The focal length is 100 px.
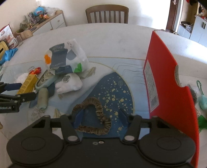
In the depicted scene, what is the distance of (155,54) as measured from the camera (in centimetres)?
13.7

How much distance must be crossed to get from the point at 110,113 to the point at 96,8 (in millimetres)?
1049

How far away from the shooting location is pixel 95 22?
2.960 ft

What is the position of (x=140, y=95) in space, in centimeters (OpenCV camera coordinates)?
(8.0, 1.4, 18.5)

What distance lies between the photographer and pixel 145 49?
0.884 ft

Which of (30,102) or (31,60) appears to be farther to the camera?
(31,60)

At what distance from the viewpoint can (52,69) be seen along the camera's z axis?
0.652ft

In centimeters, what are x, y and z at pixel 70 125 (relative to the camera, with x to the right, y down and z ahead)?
(-2.6, 3.1, 7.4)

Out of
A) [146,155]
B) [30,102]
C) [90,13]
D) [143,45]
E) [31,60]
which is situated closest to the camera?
[146,155]

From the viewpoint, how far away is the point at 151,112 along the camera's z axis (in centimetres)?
15.0

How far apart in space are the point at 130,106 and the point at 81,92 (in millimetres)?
104

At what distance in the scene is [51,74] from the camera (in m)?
0.22

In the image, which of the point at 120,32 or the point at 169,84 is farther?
the point at 120,32

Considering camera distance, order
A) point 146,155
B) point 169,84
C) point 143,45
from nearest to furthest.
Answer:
point 146,155 → point 169,84 → point 143,45

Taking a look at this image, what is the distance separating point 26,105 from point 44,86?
3.12 inches

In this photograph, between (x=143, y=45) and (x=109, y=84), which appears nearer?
(x=109, y=84)

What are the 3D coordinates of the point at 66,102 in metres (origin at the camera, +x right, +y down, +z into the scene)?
(-0.072, 0.031, 0.191)

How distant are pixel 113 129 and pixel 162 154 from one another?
0.12m

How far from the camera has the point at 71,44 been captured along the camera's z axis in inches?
7.00

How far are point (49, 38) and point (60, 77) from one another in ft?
1.08

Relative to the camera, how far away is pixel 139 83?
0.20 metres

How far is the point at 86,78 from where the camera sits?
222 millimetres

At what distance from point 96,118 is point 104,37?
291 mm
